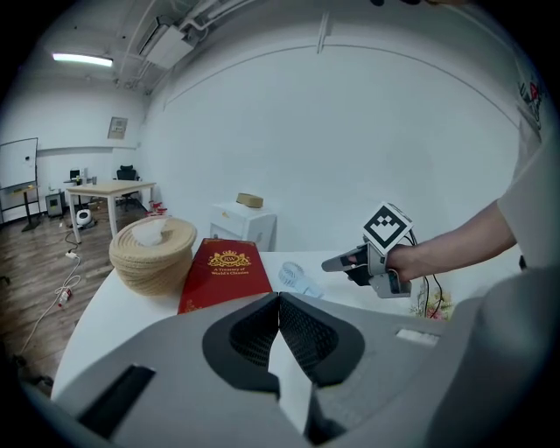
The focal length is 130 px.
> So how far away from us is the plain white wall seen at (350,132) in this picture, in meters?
I'd say 0.597 m.
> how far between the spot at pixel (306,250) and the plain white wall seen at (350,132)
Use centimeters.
Somewhere around 75.1 cm.
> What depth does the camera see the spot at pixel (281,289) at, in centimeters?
Estimated at 33.4 cm.
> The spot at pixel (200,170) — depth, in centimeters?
It's roughly 112.3 cm from the lens.
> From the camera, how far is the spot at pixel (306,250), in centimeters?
83.1 cm or so.
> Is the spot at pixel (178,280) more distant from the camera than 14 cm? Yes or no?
yes
